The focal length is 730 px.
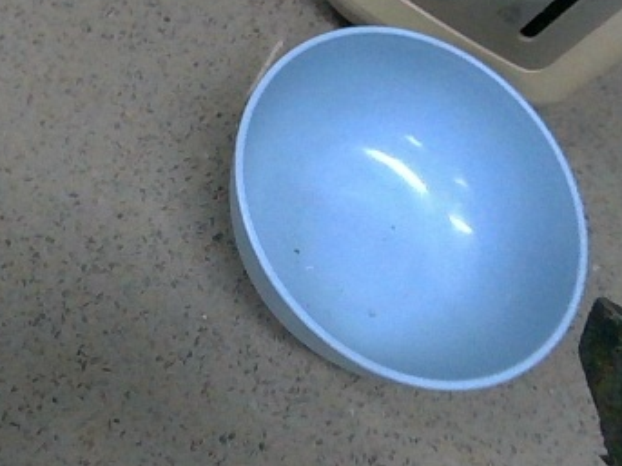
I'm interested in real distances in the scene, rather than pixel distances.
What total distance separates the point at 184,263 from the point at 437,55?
0.127 m

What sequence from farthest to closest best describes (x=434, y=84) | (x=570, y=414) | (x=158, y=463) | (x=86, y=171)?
(x=570, y=414), (x=434, y=84), (x=86, y=171), (x=158, y=463)

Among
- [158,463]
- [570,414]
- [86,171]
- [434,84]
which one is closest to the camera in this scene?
[158,463]

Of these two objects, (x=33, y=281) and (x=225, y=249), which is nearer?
(x=33, y=281)

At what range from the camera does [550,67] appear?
0.316 metres

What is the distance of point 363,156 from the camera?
1.027 feet

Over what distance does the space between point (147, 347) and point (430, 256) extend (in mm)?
125

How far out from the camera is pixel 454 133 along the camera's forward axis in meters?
0.308

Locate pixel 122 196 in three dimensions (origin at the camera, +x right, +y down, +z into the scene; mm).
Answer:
(-72, -14, 270)

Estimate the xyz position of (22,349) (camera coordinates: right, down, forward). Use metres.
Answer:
(-0.097, 0.039, 0.235)

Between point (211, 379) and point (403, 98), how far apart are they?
0.447 ft

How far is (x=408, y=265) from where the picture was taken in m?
0.307

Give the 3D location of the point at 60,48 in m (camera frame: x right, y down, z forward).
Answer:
(-0.102, -0.076, 0.282)

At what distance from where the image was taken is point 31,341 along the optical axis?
0.779 feet

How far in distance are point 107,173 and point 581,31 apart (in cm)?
19.2

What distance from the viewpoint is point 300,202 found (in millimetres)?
297

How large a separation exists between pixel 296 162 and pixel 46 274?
0.358ft

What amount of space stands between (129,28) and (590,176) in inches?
9.26

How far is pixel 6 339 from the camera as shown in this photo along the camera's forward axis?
9.22 inches

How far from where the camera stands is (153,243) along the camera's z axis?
26.9 centimetres

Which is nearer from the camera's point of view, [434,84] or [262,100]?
[262,100]

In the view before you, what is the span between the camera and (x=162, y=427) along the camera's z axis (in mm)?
246
